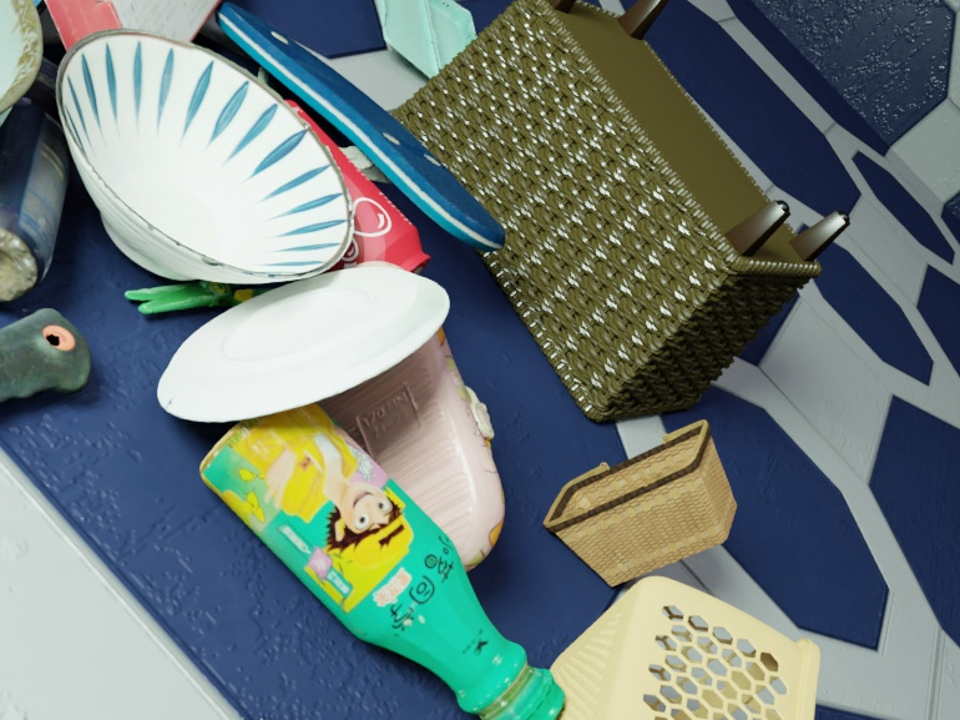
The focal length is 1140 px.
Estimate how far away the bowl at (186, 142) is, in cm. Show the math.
Edges: (75, 164), (336, 166)
True span ≈ 14.6 cm
Span in pixels = √((336 − 75)² + (166 − 164)²) = 261 px
Depth = focal length × true span / span in pixels = 1140 × 14.6 / 261 = 63.8 cm
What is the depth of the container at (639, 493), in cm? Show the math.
Edges: (546, 529), (718, 452)
True span ≈ 12.1 cm
Span in pixels = √((718 − 546)² + (529 − 452)²) = 188 px
Depth = focal length × true span / span in pixels = 1140 × 12.1 / 188 = 73.4 cm
